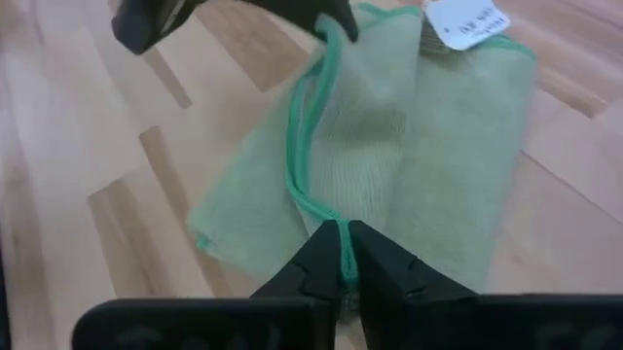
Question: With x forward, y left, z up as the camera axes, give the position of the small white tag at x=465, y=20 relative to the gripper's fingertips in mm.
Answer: (82, -83, 113)

